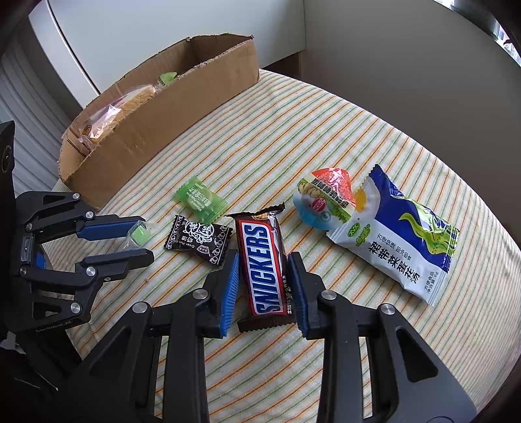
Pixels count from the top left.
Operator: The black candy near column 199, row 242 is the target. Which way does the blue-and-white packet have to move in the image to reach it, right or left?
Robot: left
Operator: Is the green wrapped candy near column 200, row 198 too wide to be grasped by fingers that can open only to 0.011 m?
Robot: Yes.
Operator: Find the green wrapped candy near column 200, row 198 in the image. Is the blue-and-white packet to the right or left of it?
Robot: right
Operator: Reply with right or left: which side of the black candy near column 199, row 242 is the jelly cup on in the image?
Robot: right
